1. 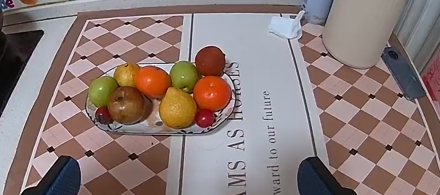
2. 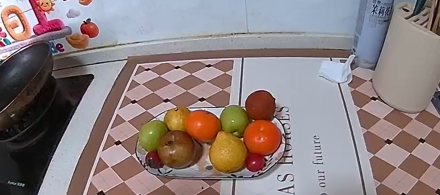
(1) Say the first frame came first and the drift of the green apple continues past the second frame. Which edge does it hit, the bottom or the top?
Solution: the bottom
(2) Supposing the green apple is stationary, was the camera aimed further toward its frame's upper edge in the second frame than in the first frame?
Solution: yes
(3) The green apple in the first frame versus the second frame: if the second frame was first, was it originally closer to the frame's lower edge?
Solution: yes
